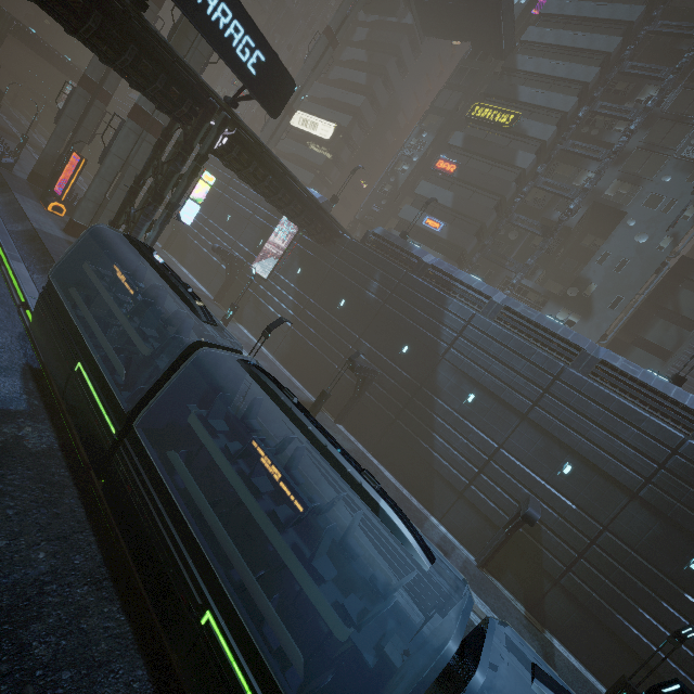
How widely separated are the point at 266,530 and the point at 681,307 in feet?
123

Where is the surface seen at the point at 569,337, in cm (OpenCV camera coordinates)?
(1314, -54, 2047)

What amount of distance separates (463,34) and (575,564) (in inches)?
1949

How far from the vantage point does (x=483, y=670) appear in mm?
5012

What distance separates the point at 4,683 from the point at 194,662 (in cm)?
321

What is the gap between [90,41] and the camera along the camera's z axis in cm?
1376

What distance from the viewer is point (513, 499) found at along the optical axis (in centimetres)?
1980

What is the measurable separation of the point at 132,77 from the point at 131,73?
0.30 m

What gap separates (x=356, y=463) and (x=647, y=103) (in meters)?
41.1

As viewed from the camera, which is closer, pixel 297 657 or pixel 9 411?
pixel 297 657

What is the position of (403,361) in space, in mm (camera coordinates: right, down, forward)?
(4014, 1032, 24469)

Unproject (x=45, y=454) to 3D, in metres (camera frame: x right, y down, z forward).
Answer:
(-9.08, 3.25, 10.44)

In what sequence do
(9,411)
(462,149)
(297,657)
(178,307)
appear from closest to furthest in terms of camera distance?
(297,657) < (9,411) < (178,307) < (462,149)

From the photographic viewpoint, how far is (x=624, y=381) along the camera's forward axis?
18.9m

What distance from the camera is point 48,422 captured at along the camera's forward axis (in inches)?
453

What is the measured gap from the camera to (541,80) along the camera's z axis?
111 ft

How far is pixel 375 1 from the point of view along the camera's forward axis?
45094 millimetres

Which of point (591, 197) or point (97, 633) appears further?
point (591, 197)

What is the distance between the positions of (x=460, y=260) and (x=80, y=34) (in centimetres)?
3113

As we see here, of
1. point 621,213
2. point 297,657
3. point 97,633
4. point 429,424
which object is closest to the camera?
point 297,657

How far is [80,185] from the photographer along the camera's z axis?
138 ft

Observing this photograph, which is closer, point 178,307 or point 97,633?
point 97,633

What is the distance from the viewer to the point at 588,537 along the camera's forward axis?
1784 centimetres
